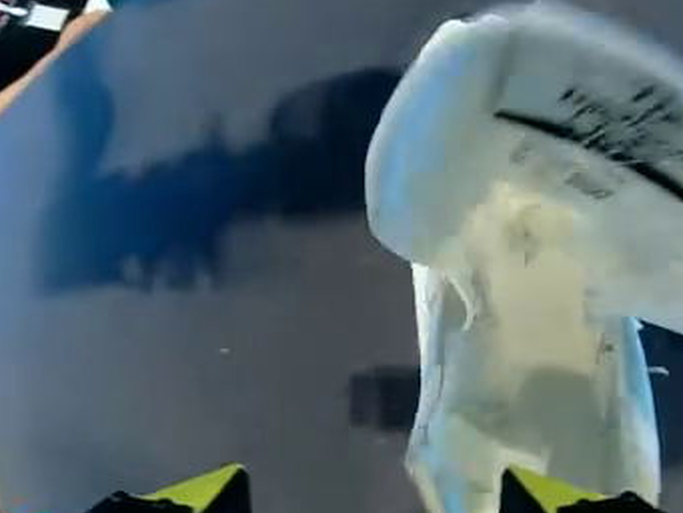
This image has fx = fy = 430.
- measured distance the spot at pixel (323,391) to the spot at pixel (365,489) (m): 0.06
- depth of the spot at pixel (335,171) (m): 0.24
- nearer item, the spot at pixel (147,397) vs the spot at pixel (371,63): spot at pixel (371,63)
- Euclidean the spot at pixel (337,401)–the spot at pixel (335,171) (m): 0.13
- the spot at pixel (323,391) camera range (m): 0.23
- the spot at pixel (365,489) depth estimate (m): 0.22
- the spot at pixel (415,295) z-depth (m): 0.22
